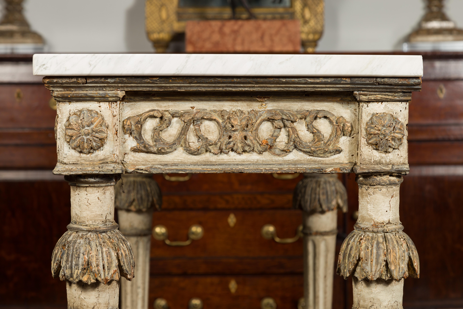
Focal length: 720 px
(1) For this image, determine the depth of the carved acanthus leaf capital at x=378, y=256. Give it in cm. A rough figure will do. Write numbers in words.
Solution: Eighty-nine centimetres
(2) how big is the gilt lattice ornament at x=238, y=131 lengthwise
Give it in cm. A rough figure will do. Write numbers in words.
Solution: Twenty-eight centimetres
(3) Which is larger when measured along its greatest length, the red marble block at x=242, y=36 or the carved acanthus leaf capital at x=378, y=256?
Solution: The red marble block
